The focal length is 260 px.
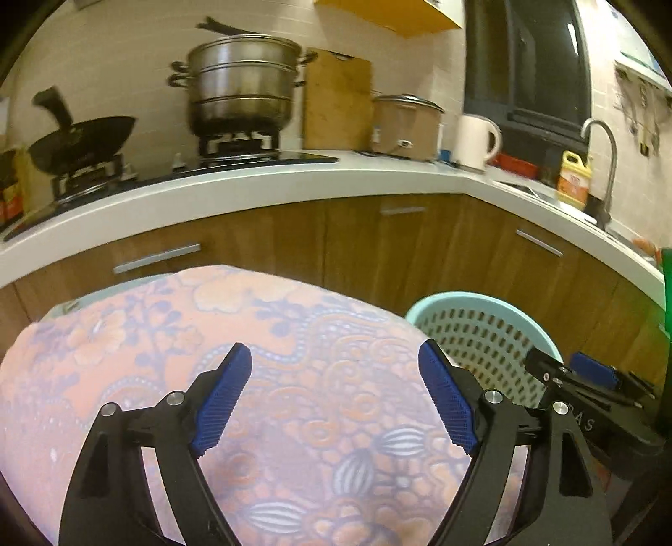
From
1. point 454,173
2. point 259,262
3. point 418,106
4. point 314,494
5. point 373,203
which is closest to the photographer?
point 314,494

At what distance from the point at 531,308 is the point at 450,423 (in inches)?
26.57

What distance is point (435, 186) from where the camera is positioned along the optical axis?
0.570 meters

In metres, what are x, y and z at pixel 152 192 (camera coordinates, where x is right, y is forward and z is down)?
(-0.245, 0.266, -0.116)

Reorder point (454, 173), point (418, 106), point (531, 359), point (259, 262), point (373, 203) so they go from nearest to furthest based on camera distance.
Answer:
point (531, 359)
point (259, 262)
point (373, 203)
point (454, 173)
point (418, 106)

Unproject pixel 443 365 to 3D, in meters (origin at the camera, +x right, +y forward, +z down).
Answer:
(0.041, 0.088, 0.033)

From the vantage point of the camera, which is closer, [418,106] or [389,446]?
[389,446]

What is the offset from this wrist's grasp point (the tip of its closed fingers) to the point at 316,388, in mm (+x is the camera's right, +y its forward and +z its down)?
(-15, 53, 49)

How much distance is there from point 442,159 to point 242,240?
963mm

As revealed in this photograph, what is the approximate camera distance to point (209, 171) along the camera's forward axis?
352 millimetres

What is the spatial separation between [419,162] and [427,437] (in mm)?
845

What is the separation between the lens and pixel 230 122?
1.499 feet

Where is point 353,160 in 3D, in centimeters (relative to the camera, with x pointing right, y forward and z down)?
(4.4, 57.9, -28.7)

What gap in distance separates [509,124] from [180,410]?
1433mm

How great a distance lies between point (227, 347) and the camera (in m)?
0.205

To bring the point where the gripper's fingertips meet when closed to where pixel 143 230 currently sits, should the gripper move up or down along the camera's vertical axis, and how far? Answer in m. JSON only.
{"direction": "up", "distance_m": 0.100}

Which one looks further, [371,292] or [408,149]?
[408,149]

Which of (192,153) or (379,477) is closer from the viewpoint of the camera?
(379,477)

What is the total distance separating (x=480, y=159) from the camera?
81.9cm

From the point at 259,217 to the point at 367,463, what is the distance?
0.357 metres

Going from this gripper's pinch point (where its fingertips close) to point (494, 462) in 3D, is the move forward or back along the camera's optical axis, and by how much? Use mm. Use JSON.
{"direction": "back", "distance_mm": 86}

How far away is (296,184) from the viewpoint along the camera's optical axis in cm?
37.8

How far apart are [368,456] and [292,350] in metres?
0.108

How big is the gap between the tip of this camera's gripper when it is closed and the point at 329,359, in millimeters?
85

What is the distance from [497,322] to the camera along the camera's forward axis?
1.294ft

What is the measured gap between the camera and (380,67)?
0.865 metres

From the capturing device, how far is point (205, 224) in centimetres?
33.6
